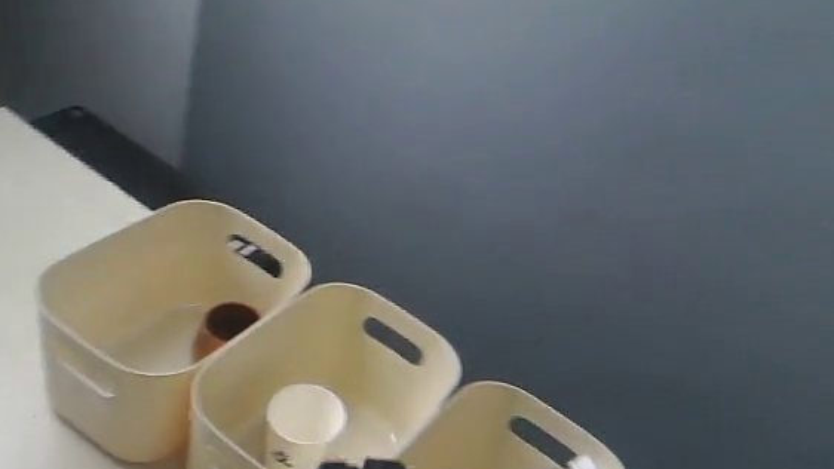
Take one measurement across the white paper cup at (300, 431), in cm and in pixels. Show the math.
Physical span: about 6.7 cm
Edge pixels: (267, 409), (327, 449)
Span in the image = sqrt((327 - 267)^2 + (449 - 409)^2) = 72 px
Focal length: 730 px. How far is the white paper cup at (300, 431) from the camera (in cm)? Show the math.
Depth = focal length * physical span / span in the image = 730 * 6.7 / 72 = 67.9 cm
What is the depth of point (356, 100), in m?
1.122
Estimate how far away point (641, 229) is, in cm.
97.9
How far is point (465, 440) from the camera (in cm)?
72.2
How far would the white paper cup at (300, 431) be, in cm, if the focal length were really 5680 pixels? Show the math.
Depth = focal length * physical span / span in the image = 5680 * 6.7 / 72 = 528.6 cm
